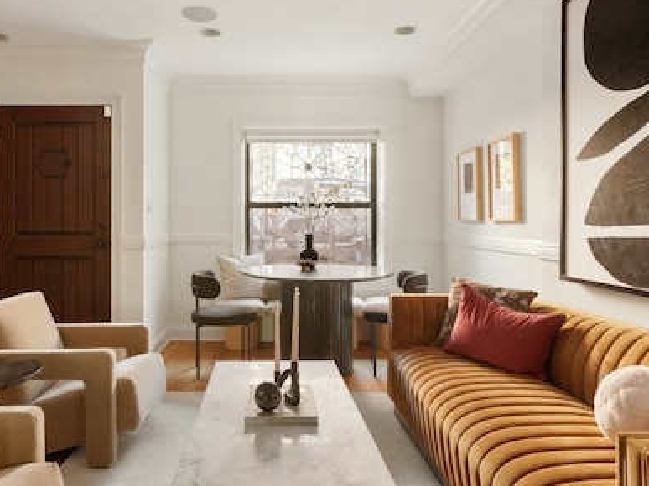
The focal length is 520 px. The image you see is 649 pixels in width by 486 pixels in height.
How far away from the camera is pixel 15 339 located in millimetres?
2601

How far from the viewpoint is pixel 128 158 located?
4275 mm

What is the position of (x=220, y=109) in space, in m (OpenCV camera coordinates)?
(-1.10, -1.40, 5.34)

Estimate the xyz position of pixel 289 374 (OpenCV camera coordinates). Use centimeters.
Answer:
(-15, 54, 216)

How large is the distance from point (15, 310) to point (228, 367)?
3.95ft

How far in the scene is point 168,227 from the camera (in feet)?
17.4

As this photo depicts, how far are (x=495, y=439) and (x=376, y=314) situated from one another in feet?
7.87

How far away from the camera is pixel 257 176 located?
5622 mm

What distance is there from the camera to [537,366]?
2.65m

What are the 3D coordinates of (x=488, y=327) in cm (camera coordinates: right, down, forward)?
(85, 44, 282)

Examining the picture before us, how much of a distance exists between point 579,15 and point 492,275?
215 cm

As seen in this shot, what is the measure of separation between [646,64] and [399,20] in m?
1.91

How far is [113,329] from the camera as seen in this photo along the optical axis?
3.12 metres

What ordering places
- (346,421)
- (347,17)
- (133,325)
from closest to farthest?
(346,421)
(133,325)
(347,17)

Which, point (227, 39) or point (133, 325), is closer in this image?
point (133, 325)

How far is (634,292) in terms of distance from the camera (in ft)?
8.37

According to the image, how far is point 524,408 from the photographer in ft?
6.96

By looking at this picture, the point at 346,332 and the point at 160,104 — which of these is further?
the point at 160,104

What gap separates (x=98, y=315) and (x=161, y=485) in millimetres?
2341

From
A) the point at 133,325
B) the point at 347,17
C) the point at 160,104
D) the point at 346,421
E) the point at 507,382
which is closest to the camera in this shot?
the point at 346,421

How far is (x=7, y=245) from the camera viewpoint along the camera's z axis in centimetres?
427

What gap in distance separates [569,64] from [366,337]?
3102mm

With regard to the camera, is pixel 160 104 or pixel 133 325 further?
pixel 160 104
